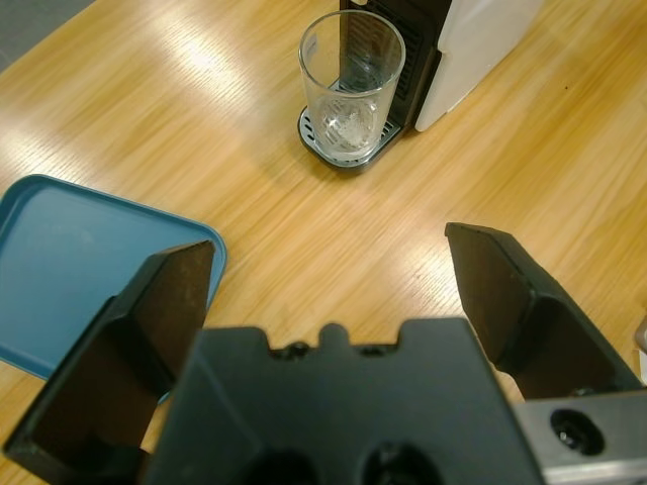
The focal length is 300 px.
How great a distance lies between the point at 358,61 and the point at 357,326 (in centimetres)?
23.2

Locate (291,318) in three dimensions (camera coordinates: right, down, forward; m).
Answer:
(-0.035, 0.051, 0.272)

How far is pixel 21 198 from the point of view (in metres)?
0.293

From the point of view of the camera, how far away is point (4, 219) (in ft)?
0.942

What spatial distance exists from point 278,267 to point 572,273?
0.904 ft

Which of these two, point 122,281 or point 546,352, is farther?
point 122,281

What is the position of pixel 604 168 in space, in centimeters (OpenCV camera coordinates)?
(28.1, -9.6, 30.2)

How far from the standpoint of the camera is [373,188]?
0.299m

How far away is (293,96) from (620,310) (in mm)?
383

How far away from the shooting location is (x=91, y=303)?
273mm

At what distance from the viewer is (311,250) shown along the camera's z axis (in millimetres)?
286

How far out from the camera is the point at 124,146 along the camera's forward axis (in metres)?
0.311

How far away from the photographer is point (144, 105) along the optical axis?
0.322 meters

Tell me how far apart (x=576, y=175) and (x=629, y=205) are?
0.194 ft

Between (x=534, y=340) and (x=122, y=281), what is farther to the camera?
(x=122, y=281)

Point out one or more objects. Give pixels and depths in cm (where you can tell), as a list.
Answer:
- teal tray [71,263]: 28.1 cm
- clear glass [352,80]

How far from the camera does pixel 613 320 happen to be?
269 mm
